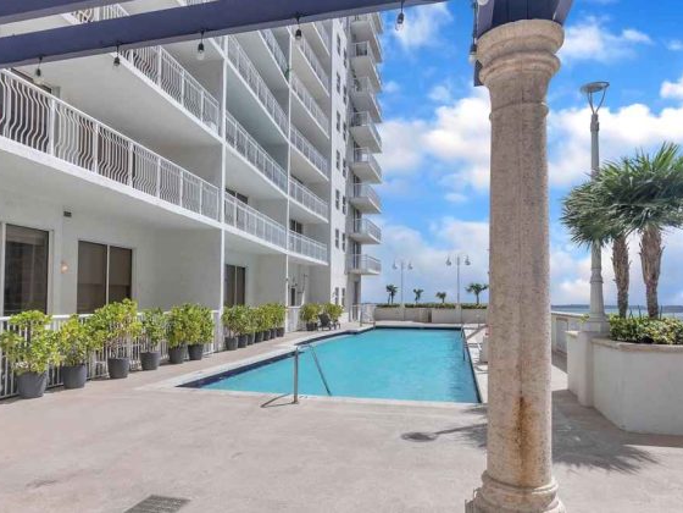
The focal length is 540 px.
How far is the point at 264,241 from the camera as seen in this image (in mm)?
18595

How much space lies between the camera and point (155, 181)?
1185 cm

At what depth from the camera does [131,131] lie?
13.4 meters

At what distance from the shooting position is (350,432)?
591 centimetres

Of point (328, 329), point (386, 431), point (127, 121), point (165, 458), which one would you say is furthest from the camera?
point (328, 329)

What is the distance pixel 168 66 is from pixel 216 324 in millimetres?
6754

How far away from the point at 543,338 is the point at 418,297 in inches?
1869

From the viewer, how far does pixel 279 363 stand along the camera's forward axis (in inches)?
544

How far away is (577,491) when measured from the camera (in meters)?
4.27

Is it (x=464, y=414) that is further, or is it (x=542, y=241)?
(x=464, y=414)

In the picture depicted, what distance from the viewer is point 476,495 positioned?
2929mm

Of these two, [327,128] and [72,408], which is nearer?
[72,408]

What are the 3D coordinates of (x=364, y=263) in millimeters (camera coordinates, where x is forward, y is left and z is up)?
(36650, -1501, -460)

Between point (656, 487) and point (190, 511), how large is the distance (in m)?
3.62

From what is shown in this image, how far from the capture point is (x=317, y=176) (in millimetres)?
28503

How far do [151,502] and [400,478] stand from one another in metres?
1.98

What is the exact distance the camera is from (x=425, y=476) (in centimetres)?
452

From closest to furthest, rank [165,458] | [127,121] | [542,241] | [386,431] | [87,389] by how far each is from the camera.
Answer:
[542,241]
[165,458]
[386,431]
[87,389]
[127,121]

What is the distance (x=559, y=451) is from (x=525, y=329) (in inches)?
125

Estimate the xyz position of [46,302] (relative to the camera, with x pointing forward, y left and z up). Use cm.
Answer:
(1067, 598, -93)

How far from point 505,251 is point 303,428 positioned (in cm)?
404

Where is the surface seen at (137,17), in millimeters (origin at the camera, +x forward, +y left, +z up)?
(3751, 1449, 1688)

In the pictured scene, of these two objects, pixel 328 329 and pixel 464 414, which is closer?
pixel 464 414
